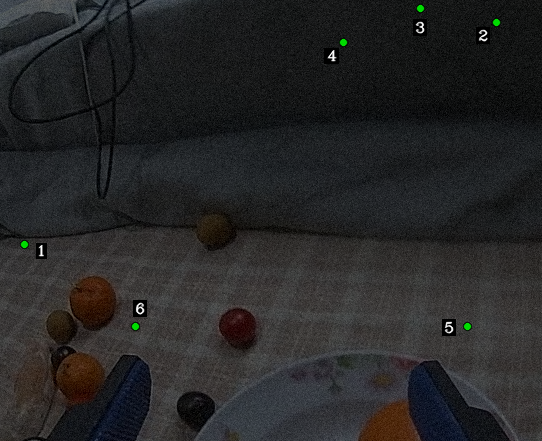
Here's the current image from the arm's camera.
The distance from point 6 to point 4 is 27 cm.
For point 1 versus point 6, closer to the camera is point 6.
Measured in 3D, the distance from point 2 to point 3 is 6 cm.
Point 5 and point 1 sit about 48 cm from each other.
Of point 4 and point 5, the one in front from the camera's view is point 5.
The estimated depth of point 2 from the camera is 25 cm.
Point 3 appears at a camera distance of 26 cm.
